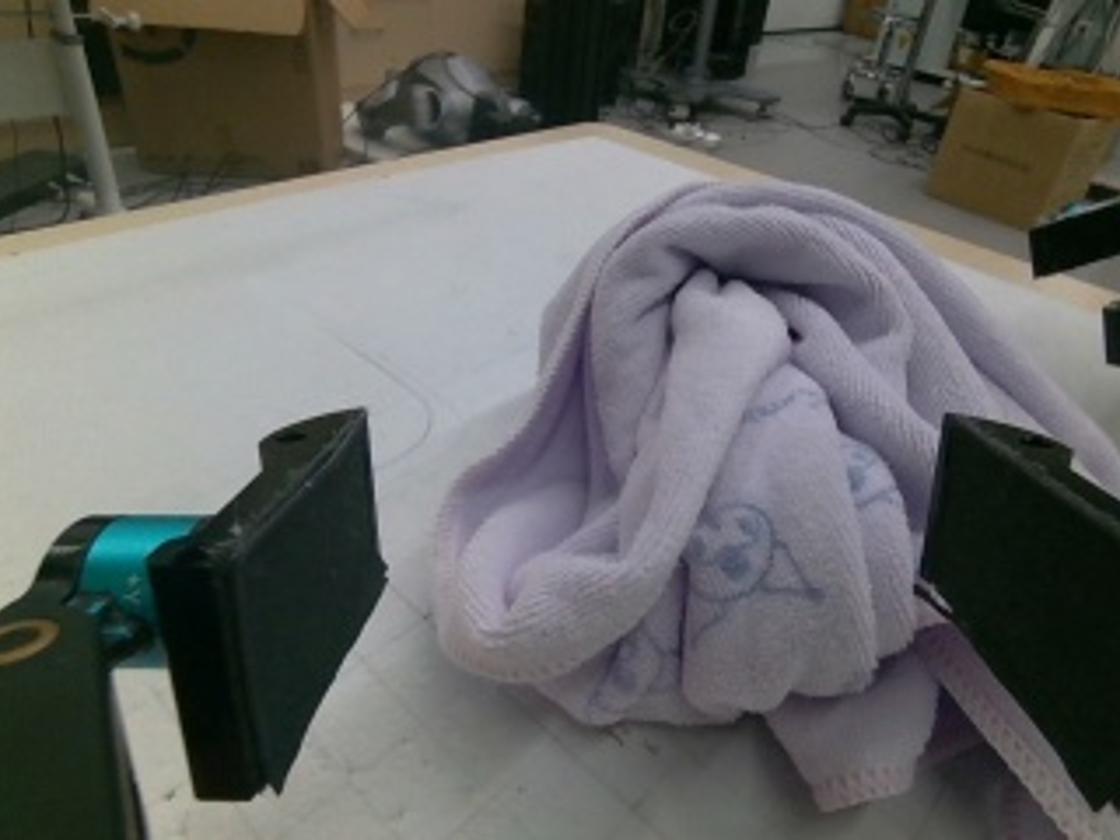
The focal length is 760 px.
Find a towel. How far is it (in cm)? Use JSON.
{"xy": [729, 474], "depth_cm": 15.9}
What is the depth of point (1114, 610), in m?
0.068
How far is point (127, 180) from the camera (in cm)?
201.9
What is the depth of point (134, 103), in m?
2.030
